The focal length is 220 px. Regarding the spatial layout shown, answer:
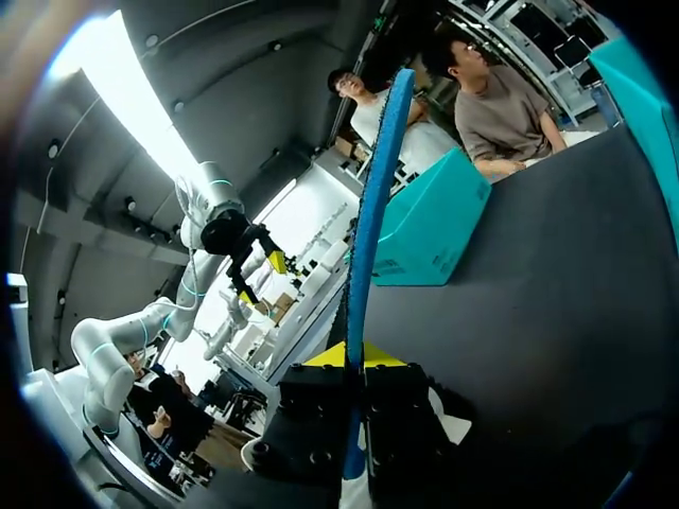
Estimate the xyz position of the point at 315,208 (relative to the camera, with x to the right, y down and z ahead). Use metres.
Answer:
(-0.929, -1.200, 4.922)

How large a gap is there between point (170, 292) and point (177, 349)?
1.385 metres

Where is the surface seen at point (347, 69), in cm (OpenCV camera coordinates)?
(-6.2, -131.4, 110.7)

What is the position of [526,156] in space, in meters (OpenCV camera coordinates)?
(0.811, -0.499, 0.743)

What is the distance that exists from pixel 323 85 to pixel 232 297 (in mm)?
3983

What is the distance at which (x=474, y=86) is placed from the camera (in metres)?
0.651

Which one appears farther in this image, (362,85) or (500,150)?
(362,85)

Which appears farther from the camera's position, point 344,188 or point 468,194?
point 344,188

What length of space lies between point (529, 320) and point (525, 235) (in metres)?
0.153

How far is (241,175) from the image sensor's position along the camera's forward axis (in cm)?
407.8

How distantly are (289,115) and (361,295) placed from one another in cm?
491.6

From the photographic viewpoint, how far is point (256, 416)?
3.334m

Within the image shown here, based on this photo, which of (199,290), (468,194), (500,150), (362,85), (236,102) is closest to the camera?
(468,194)

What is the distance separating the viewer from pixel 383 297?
61.2 cm

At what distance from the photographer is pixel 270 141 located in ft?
13.114

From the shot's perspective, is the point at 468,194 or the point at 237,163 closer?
the point at 468,194

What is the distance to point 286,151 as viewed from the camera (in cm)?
480.8

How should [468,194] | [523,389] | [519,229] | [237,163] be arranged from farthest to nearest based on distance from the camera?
[237,163] → [468,194] → [519,229] → [523,389]

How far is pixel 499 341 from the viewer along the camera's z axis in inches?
8.13

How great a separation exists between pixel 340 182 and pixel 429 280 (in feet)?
16.408

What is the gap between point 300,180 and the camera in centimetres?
497.0

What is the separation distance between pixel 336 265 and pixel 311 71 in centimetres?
344.3

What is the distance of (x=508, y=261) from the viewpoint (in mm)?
278
